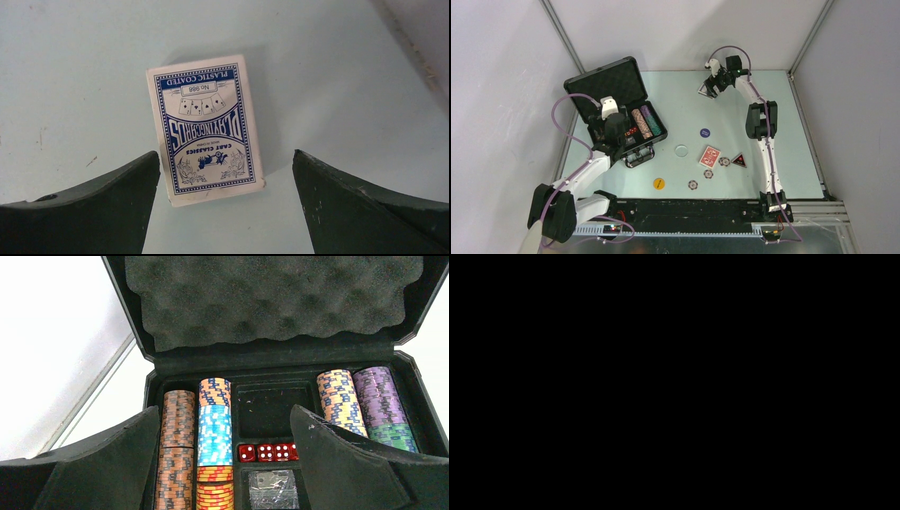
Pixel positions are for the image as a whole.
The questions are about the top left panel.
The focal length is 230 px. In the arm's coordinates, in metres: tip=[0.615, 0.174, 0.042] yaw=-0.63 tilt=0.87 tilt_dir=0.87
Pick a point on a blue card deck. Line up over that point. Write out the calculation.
Blue card deck: pixel (203, 127)
Spot straight below the gripper: (224, 152)
Gap right in the picture ≈ -0.014 m
Gap up in the picture ≈ 0.018 m
Picture right, in the arm's axes = (cos(yaw), sin(yaw)) = (cos(-0.63), sin(-0.63)) = (0.808, -0.589)
Picture up, in the arm's axes = (-sin(yaw), cos(yaw)) = (0.589, 0.808)
Move = gap right × picture right + gap up × picture up = -0.014 × (0.808, -0.589) + 0.018 × (0.589, 0.808) = (-0.001, 0.023) m
Target = tip + move = (0.615, 0.174) + (-0.001, 0.023) = (0.614, 0.197) m
Distance to move = √((-0.001)² + 0.023²) = 0.023 m
Already lined up (within 0.02 m)? 0.023 ≥ 0.02, so no
